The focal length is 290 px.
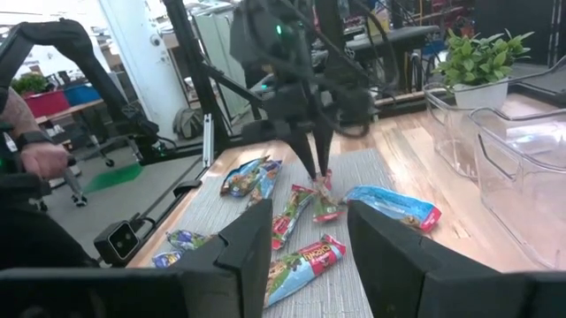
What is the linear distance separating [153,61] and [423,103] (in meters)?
3.81

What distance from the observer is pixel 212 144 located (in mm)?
756

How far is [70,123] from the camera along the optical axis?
3.47 m

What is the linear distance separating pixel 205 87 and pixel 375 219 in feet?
2.31

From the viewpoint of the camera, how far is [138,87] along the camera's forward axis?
11.536 feet

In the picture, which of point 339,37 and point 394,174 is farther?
point 339,37

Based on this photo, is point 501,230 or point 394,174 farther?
point 394,174

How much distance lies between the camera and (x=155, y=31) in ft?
12.23

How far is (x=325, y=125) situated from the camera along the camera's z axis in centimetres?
37.2

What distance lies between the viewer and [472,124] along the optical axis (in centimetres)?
31.8

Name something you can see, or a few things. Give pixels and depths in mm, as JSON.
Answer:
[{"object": "red-green-orange bar", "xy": [323, 191], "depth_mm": 421}]

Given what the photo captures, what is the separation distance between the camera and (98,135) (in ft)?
12.08

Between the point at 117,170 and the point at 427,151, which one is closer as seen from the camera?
the point at 427,151

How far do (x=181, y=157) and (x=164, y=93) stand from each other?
132.48 inches

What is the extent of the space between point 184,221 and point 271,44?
0.32m

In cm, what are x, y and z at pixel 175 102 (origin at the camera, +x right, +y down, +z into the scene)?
(-151.8, -81.4, 400.5)

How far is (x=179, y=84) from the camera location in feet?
13.34

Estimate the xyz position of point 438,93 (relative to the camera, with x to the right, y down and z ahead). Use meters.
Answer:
(0.309, -0.135, 0.573)
